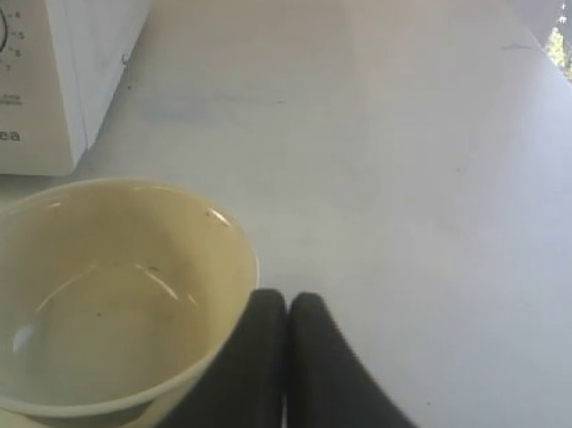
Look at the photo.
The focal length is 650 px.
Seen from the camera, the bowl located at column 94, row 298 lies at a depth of 328 mm.
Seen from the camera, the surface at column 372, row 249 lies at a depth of 364 mm.
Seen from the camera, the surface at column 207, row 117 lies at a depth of 470 mm.
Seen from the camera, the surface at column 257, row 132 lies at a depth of 456 mm.
